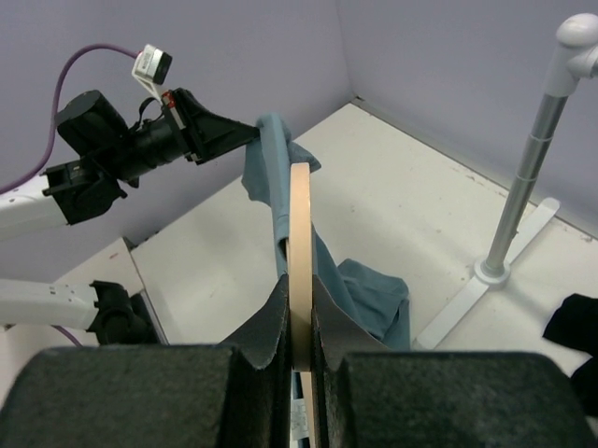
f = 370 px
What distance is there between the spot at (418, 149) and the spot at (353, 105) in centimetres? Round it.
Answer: 27
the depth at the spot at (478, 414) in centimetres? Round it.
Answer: 3
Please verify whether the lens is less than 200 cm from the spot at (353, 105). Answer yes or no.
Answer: yes
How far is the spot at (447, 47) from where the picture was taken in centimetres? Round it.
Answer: 69
